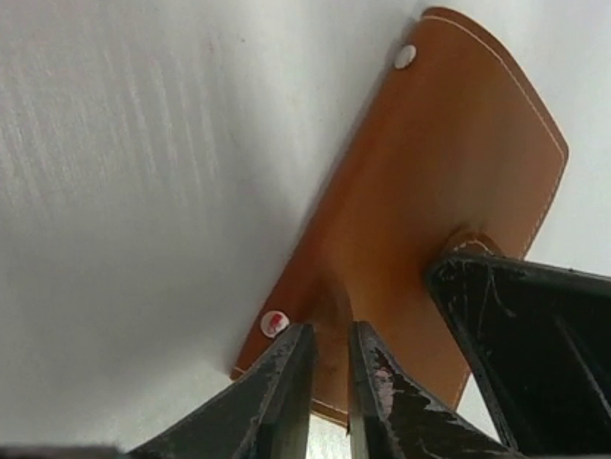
Length of the straight line joining the point at (446, 27) and the point at (349, 321) (centimetres)? Answer: 7.7 centimeters
What depth does the camera see the point at (519, 56) at (centimetres)? Answer: 19.3 centimeters
Check if the point at (564, 112) is closer to camera than the point at (446, 27). (Y/N) Answer: N
Please tell me the depth of the point at (243, 211) as seen from the camera. Report lengths in centimetres. Answer: 13.5 centimeters
Which is further into the scene, the point at (349, 321) or the point at (591, 220)? Answer: the point at (591, 220)
Tell me the distance from the camera to the point at (35, 333). Report lengths in centimetres. Answer: 11.0 centimeters
